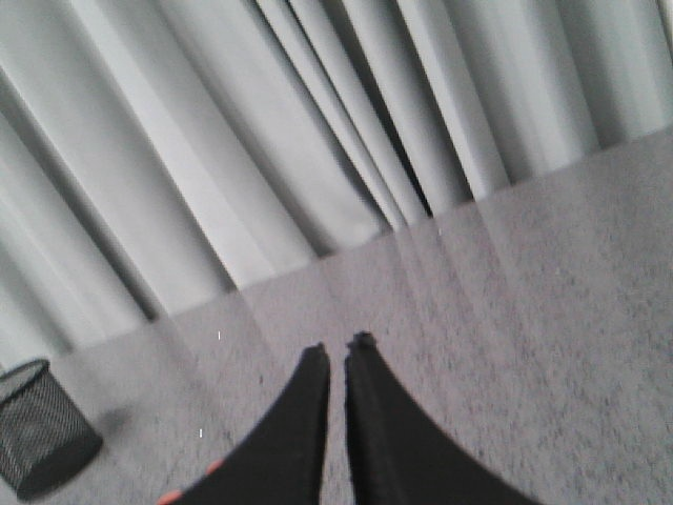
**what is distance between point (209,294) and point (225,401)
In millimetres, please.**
Approx. 313 millimetres.

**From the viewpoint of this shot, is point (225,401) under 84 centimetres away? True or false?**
True.

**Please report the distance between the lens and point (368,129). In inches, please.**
Approx. 26.6 inches.

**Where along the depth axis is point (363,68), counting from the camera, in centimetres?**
Approx. 66.5 centimetres.

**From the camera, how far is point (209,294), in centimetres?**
Approx. 75.9 centimetres.

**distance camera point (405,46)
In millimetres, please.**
Approx. 655 millimetres.

